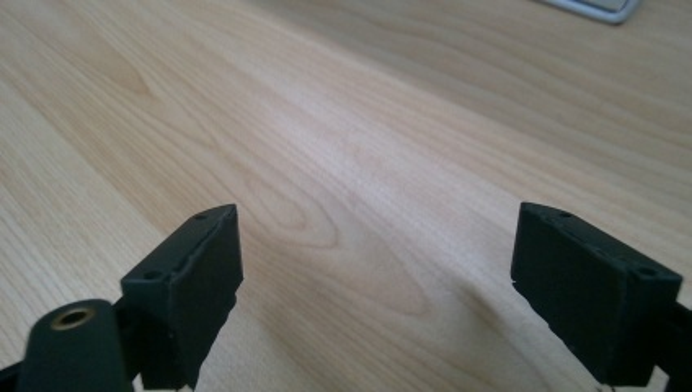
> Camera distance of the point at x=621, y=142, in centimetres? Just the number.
14.4
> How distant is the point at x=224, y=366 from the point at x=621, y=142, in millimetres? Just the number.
170
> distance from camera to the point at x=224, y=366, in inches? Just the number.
4.2
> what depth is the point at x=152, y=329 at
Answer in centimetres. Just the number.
6.0
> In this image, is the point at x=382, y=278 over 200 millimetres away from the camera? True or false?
False
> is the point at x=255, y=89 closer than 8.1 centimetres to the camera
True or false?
False
